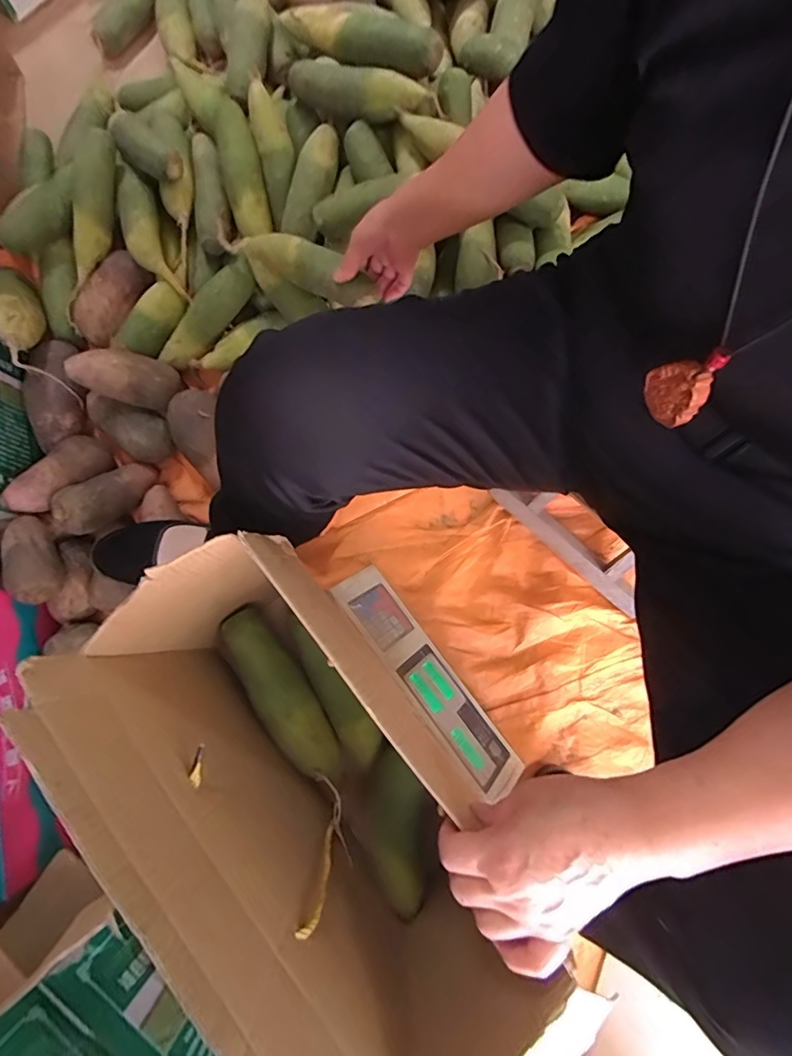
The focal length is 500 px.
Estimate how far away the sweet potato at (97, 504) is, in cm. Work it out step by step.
Edges: (51, 522), (157, 480)
True size ~ 15.6 cm
Size in pixels = sqrt((157 - 51)**2 + (522 - 480)**2) = 114 px
Depth = focal length * true size / size in pixels = 500 * 15.6 / 114 = 68.4 cm
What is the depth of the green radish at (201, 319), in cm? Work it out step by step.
Edges: (245, 259), (163, 361)
True size ~ 19.0 cm
Size in pixels = sqrt((245 - 163)**2 + (361 - 259)**2) = 131 px
Depth = focal length * true size / size in pixels = 500 * 19.0 / 131 = 72.5 cm
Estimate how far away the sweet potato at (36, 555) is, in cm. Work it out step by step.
Edges: (32, 515), (32, 604)
True size ~ 11.2 cm
Size in pixels = 604 - 515 = 89 px
Depth = focal length * true size / size in pixels = 500 * 11.2 / 89 = 62.9 cm
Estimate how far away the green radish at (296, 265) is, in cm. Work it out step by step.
Edges: (249, 237), (376, 300)
True size ~ 18.8 cm
Size in pixels = sqrt((376 - 249)**2 + (300 - 237)**2) = 142 px
Depth = focal length * true size / size in pixels = 500 * 18.8 / 142 = 66.2 cm
